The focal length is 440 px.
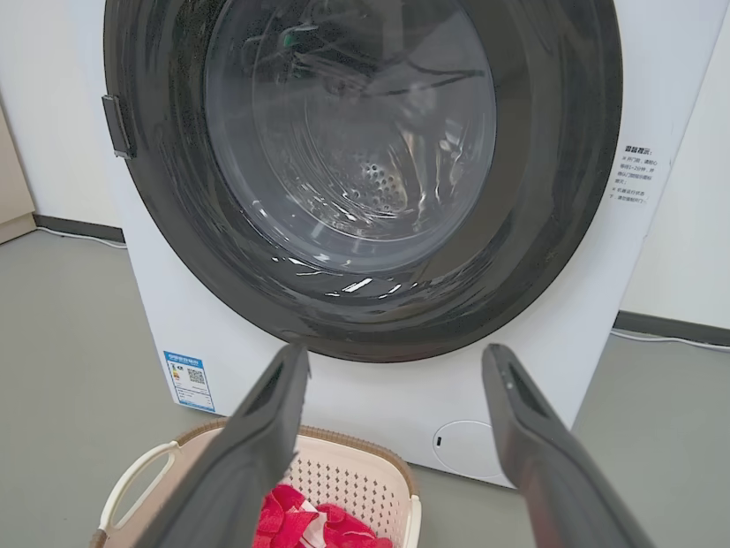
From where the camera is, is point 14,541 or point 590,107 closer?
point 590,107

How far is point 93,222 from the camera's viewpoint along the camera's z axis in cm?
127.2

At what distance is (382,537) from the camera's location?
459 millimetres

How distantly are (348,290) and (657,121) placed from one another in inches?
11.75

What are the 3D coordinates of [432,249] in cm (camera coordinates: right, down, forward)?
(6.4, -2.2, 40.9)

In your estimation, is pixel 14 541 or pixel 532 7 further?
pixel 14 541

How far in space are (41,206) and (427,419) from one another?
132.4 cm

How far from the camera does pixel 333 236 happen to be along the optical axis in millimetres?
461

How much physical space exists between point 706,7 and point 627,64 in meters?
0.058

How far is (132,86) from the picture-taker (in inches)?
17.28

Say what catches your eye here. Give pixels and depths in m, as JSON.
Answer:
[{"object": "basket", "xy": [354, 476], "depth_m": 0.482}]

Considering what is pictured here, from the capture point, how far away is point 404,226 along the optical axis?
43.8cm

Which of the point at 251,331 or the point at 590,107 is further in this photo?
the point at 251,331

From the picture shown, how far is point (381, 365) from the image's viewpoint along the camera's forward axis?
508 millimetres

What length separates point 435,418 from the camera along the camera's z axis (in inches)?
20.34

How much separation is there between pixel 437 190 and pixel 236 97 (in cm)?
21.6

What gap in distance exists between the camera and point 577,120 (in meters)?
0.320

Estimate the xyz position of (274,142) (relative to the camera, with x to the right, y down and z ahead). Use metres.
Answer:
(-0.090, -0.131, 0.461)
